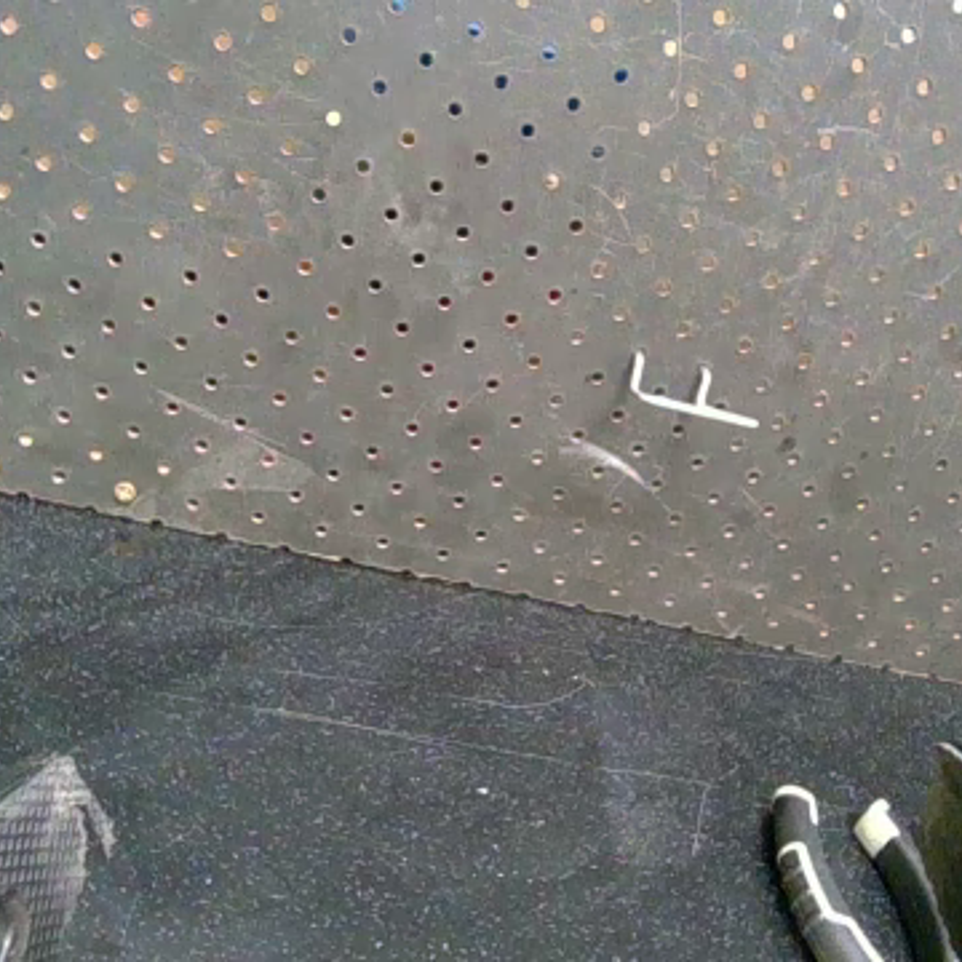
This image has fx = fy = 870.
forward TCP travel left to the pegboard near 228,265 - 23.7 centimeters
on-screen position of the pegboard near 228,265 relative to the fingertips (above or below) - Above
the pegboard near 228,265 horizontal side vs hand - Left
